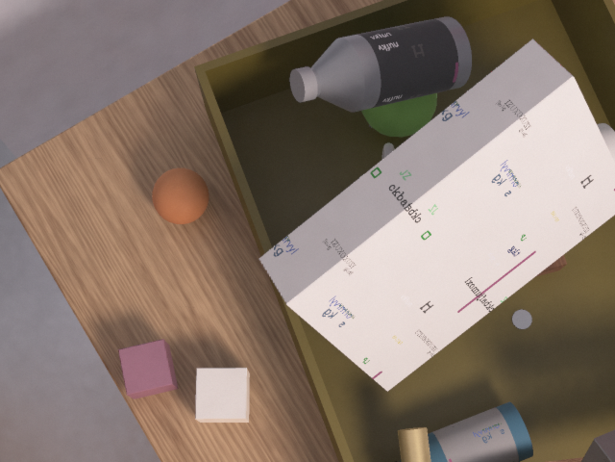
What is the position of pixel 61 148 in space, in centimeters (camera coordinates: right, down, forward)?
(-25.6, -8.6, 112.0)

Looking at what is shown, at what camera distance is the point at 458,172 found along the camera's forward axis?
0.838 meters

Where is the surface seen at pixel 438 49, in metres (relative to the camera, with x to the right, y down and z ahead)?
(0.121, -0.167, 0.981)

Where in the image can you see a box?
[453, 219]

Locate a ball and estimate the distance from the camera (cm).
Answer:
[180, 195], 104.8 cm

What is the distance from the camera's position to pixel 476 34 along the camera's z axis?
1146mm

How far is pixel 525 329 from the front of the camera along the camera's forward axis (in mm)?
1067

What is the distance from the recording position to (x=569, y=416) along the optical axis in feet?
3.432

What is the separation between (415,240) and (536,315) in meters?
0.259

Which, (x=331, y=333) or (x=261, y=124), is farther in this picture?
(x=261, y=124)

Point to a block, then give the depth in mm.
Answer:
[222, 395], 1009 mm

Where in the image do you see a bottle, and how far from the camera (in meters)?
(387, 65), 0.960 meters

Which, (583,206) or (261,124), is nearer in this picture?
(583,206)

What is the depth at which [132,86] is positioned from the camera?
1.731m

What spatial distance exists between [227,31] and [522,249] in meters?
0.936

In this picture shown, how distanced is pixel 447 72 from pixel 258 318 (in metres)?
0.306

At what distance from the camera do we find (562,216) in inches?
36.96

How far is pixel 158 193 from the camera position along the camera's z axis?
1057mm

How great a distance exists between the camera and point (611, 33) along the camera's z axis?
1.036 m

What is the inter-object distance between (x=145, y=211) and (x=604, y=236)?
18.59 inches
